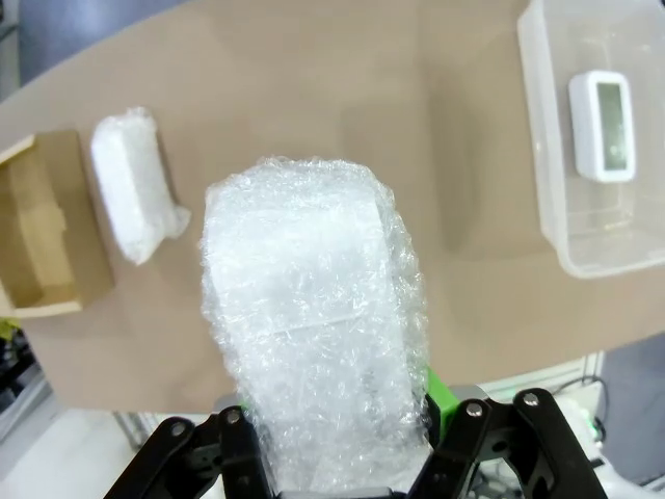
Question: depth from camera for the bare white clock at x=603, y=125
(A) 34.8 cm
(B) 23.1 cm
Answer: A

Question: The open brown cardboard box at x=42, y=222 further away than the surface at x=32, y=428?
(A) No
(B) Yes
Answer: A

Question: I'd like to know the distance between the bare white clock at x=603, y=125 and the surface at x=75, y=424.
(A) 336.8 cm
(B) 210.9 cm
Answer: B

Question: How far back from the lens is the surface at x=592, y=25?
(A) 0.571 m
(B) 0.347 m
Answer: B

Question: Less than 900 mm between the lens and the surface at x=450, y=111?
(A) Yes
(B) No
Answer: A

